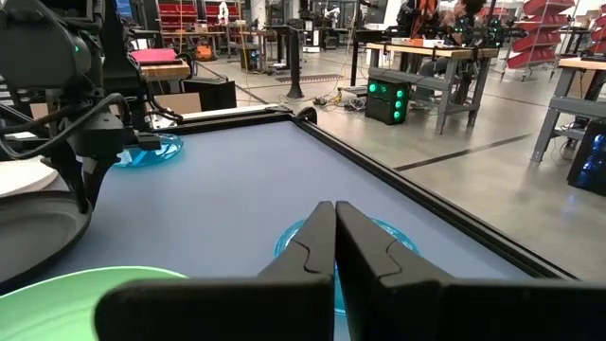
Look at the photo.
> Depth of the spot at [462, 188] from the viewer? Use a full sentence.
The distance from the camera to the spot at [462, 188] is 8.0 feet.
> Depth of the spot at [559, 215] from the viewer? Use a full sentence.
The distance from the camera to the spot at [559, 215] is 6.9 feet.
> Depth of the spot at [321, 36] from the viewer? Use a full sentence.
The distance from the camera to the spot at [321, 36] is 17.5 feet.
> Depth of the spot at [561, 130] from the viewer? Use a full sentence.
The distance from the camera to the spot at [561, 130] is 10.1 feet.
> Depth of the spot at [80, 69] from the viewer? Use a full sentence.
The distance from the camera to the spot at [80, 69] is 1.0 feet.
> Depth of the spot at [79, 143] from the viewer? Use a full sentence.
The distance from the camera to the spot at [79, 143] is 1.1 feet.
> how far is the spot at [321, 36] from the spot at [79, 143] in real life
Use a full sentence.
As the crow flies, the spot at [79, 143] to the spot at [321, 36] is 18.2 feet.
